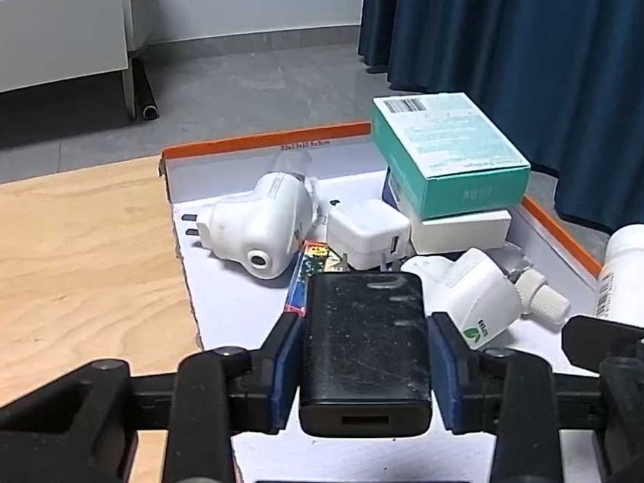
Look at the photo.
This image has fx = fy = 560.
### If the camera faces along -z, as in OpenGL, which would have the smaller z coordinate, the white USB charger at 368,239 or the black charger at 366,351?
The white USB charger

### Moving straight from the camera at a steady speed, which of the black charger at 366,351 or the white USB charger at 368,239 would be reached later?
The white USB charger

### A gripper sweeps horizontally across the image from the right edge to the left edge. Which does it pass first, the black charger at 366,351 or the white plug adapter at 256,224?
The black charger

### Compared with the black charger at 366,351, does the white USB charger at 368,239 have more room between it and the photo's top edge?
No

